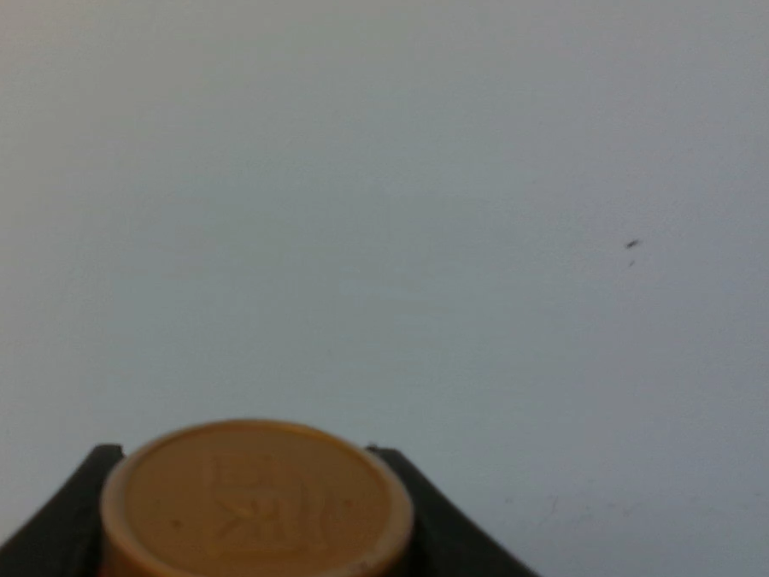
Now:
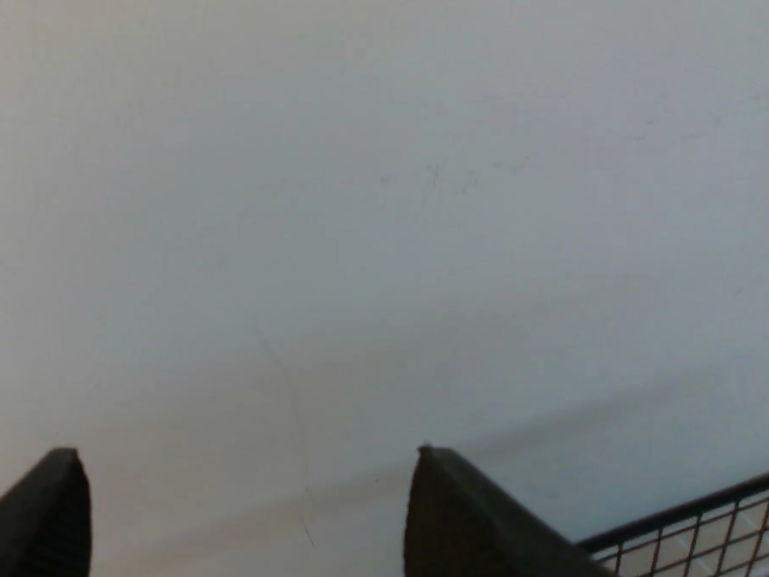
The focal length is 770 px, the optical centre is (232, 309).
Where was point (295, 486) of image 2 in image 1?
out of view
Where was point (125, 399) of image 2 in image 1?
out of view
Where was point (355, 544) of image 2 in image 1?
out of view
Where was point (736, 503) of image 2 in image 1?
out of view
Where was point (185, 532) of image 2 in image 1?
out of view
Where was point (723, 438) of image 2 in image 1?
out of view
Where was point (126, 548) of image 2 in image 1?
out of view
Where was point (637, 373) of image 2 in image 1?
out of view
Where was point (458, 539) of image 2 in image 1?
on the gripper
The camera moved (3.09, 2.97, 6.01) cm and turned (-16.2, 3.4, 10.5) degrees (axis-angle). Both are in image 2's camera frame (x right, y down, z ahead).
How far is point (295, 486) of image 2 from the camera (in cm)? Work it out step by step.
Same point in image 1: out of view, so can't triangulate
Estimated depth ≈ 38.2 cm
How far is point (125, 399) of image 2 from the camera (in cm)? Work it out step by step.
Same point in image 1: out of view, so can't triangulate
Estimated depth ≈ 32.3 cm
